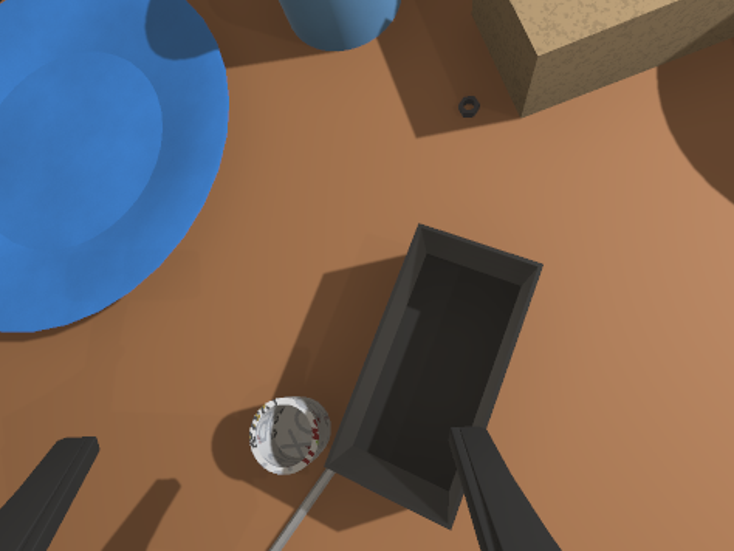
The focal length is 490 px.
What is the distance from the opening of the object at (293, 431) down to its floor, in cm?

2 centimeters

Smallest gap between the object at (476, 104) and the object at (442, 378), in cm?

8 centimeters

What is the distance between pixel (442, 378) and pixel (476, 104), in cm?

14 centimeters

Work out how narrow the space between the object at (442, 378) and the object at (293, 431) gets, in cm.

1 centimeter

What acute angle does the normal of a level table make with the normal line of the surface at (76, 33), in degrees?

19°

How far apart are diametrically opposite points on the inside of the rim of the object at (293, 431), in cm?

3 centimeters

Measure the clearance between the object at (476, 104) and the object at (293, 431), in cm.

17 centimeters

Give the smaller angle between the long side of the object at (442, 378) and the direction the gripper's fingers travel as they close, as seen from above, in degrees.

66°

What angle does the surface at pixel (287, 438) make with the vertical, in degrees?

90°

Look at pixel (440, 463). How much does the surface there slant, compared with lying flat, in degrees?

0°

